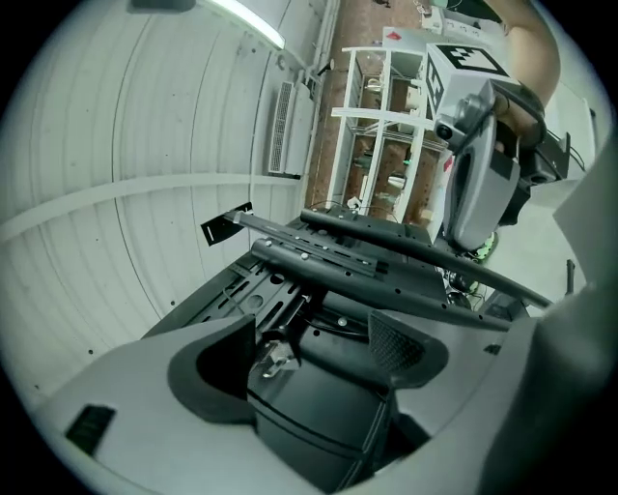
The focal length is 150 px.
Operator: From this vantage point, how far off is the surface at (216, 316)? A rough figure will do.
Robot: ~0.2 m
Operator: the surface at (317, 165) further from lens than the surface at (187, 182)
Write 1 for yes and 0 for no.
Robot: 1
Operator: Farther one, the surface at (338, 189) or the surface at (310, 354)?
Robot: the surface at (338, 189)
Operator: Give me the range from the camera to the surface at (342, 189). A rough figure will do.
Robot: ~2.2 m
Operator: Kindly provide the distance between the surface at (216, 316) and the surface at (338, 189). A rough figure will do.
Robot: ~2.0 m
Operator: distance from camera to the surface at (181, 251)? A rough figure will do.
Robot: ~1.2 m
Operator: For the log: distance between the surface at (181, 251) and the surface at (187, 182)? A rough figure will do.
Robot: ~0.7 m
